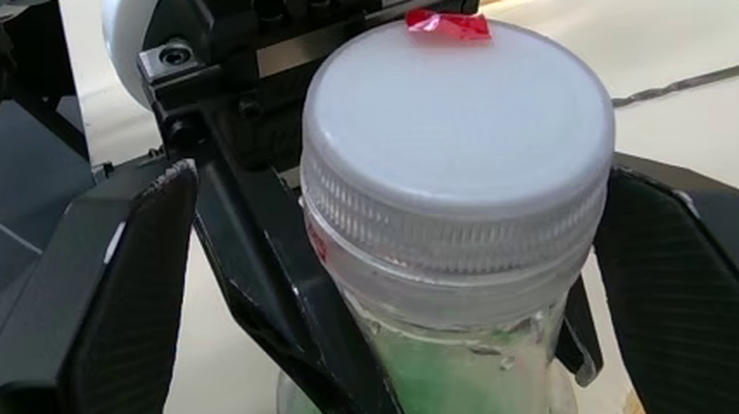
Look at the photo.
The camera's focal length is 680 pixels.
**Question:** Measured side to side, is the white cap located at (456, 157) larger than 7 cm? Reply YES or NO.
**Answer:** NO

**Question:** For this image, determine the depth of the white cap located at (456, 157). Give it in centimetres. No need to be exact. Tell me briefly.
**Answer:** The white cap located at (456, 157) sits 8 cm from the camera.

